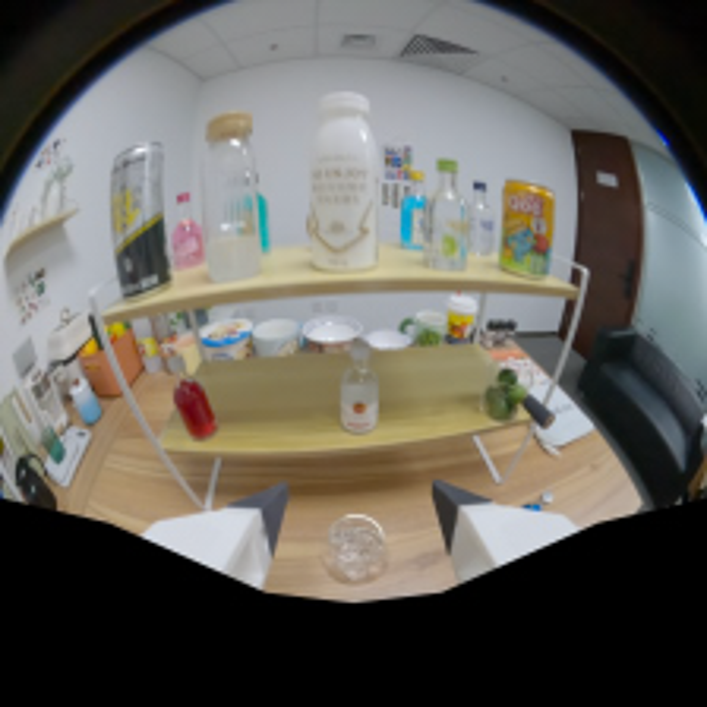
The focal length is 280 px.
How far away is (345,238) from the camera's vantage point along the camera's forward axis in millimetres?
184

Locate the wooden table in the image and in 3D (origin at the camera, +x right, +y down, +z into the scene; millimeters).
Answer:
[143, 481], at (-391, 235, 356)

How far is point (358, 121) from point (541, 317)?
304.4 centimetres

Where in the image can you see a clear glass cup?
(355, 547)

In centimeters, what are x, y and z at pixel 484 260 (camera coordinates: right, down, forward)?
(14.9, -10.9, 27.7)

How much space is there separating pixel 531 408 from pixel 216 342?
0.632 meters

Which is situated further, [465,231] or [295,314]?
[295,314]

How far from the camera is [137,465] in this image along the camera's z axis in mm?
384

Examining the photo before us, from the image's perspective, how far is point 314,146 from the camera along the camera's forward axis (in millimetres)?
159

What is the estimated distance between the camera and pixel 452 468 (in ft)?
1.375

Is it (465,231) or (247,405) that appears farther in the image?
(247,405)

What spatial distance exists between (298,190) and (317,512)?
193.4cm

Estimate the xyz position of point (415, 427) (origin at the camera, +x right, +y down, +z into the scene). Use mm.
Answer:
(68, 80, 294)

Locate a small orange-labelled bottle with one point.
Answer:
(361, 396)

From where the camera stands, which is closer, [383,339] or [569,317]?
[383,339]

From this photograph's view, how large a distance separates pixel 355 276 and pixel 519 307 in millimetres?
2725

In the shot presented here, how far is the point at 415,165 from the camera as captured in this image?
1637mm

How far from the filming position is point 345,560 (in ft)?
0.771

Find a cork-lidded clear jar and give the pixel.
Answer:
(231,197)

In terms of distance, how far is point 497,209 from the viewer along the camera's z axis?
1.843 metres

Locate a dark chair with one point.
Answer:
(639, 402)

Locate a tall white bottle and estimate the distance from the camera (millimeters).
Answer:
[345,181], 163 millimeters

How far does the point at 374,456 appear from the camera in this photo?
17.79 inches
